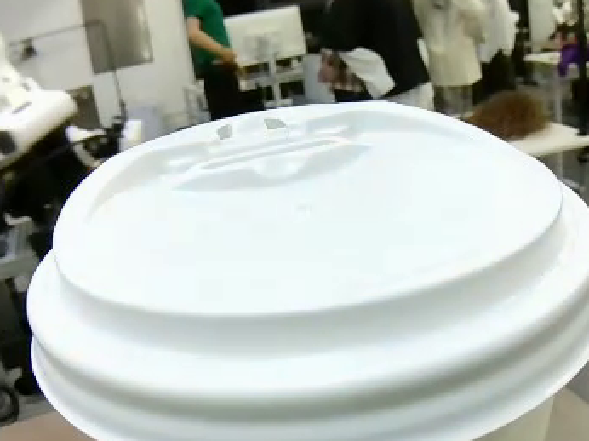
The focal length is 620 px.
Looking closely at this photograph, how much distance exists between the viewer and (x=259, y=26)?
4888 mm

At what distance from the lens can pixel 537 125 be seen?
6.415ft

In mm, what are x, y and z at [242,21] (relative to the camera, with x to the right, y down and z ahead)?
(-416, -1605, 4810)

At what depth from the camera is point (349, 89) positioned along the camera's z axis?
3.260 m

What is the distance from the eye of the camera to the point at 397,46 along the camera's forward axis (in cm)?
295.8

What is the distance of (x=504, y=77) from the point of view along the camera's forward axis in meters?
4.028

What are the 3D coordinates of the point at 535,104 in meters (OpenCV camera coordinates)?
(0.813, -0.408, 1.984)

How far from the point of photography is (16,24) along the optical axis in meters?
5.539

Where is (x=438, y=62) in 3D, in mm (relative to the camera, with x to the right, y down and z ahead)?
(774, -872, 3251)

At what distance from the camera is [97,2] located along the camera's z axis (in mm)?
5817

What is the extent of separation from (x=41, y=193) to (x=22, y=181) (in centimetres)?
2.2

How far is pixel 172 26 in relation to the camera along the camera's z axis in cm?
618.8

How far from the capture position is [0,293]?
241.7 cm
